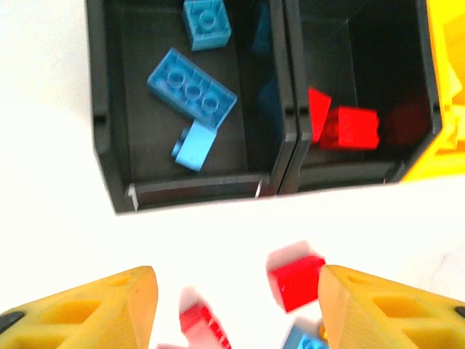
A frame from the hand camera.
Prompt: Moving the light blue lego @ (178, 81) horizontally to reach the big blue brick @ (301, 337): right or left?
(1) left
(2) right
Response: (2) right

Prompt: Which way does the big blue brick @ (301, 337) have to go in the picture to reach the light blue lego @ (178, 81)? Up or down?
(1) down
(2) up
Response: (2) up

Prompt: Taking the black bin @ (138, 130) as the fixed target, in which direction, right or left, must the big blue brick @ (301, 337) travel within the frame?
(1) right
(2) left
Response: (2) left

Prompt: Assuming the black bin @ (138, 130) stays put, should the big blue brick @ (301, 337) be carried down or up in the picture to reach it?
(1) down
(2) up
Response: (2) up

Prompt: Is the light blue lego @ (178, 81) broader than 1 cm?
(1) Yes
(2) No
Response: (1) Yes

